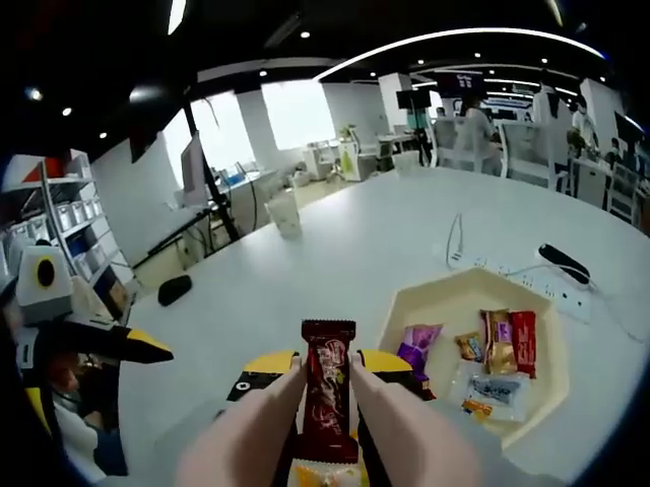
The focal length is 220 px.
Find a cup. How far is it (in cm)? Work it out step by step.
Pixel: (280, 207)
Edge pixels: (272, 219), (297, 211)
Size in pixels = sqrt((297 - 272)^2 + (219 - 211)^2) = 26 px
Real size ≈ 6.2 cm
Depth = focal length * real size / size in pixels = 220 * 6.2 / 26 = 52.5 cm
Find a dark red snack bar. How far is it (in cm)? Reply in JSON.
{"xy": [326, 423], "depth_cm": 8.5}
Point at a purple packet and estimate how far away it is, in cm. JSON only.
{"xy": [420, 337], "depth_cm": 17.8}
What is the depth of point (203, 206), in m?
0.59
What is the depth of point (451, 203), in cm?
46.7
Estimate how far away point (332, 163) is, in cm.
414.7
